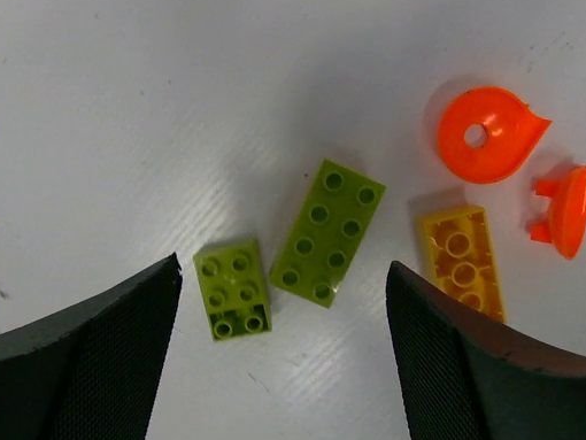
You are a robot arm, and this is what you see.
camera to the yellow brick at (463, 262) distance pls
22.5 centimeters
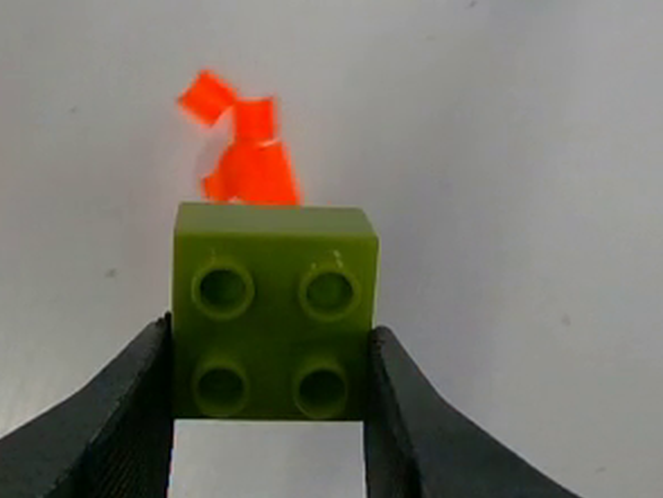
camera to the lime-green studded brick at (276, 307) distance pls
13.8 centimeters
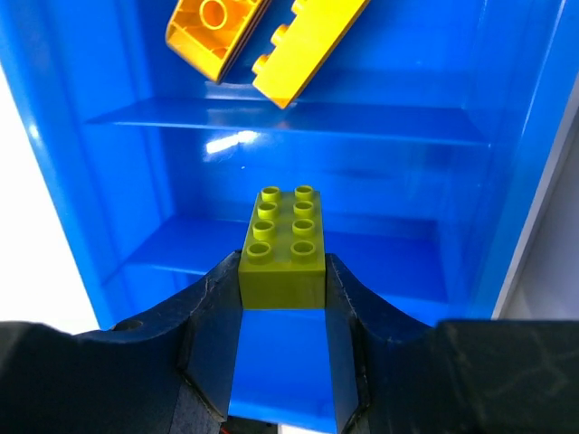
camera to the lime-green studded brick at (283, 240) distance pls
14.3 centimeters
